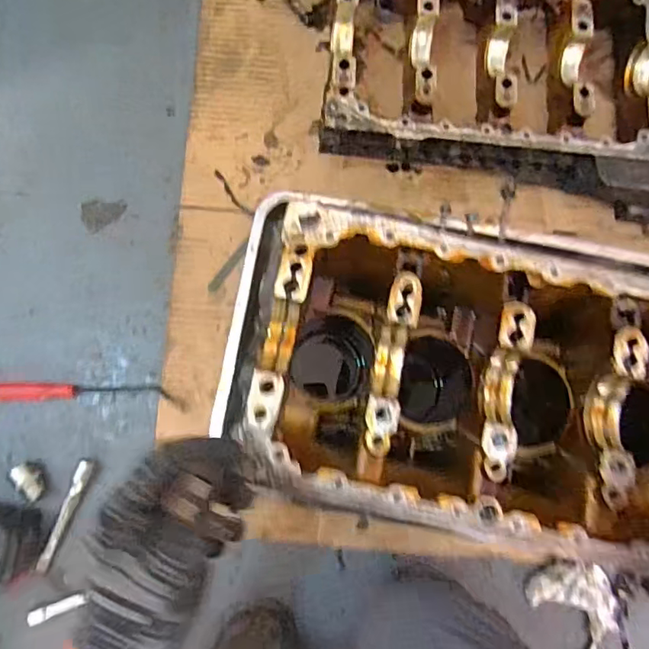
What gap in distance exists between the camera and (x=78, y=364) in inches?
25.20

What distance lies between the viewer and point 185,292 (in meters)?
0.65

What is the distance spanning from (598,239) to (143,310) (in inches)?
22.42

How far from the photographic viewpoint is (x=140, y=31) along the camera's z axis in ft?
2.31

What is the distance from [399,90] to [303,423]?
0.44m

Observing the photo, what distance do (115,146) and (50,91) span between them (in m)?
0.12

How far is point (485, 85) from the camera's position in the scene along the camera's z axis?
0.67 metres

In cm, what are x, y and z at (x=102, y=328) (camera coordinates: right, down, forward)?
(-26.9, 0.3, 64.7)

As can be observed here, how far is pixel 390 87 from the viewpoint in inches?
26.88

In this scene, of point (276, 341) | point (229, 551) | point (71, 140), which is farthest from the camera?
point (71, 140)

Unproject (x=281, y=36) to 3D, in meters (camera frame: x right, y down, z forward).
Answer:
(-0.059, -0.382, 0.706)

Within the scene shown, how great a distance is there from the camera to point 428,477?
556 millimetres

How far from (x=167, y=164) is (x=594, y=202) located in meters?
0.54

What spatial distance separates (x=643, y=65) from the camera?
0.67 metres

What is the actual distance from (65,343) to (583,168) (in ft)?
2.13

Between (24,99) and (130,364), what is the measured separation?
1.238 feet

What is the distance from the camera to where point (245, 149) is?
678mm

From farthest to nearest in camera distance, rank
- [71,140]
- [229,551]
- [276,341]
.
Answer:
[71,140], [229,551], [276,341]

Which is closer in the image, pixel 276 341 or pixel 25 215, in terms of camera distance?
pixel 276 341

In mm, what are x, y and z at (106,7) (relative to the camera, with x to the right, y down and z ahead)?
(-293, -425, 707)

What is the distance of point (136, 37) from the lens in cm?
70.2

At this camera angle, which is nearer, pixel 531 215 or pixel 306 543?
pixel 306 543
